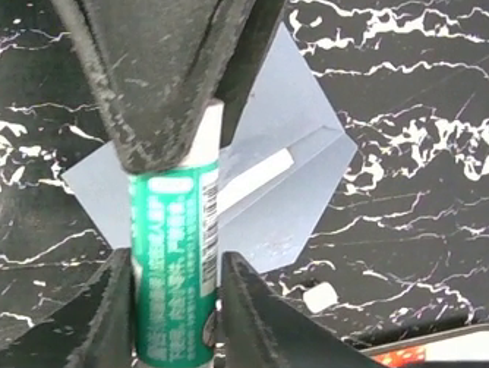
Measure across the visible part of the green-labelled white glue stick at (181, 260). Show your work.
Real span ~ 1.8 cm
Opposite edges: (134, 259), (218, 261)
Span in the image = sqrt((218 - 134)**2 + (261 - 259)**2) = 84 px
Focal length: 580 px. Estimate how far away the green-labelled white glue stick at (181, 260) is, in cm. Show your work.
Distance from the camera = focal length * real span / span in the image = 580 * 1.8 / 84 = 12.4 cm
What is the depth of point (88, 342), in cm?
8.7
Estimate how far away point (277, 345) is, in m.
0.085
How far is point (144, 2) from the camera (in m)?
0.099
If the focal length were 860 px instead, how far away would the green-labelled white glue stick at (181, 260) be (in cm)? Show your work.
Distance from the camera = focal length * real span / span in the image = 860 * 1.8 / 84 = 18.4 cm
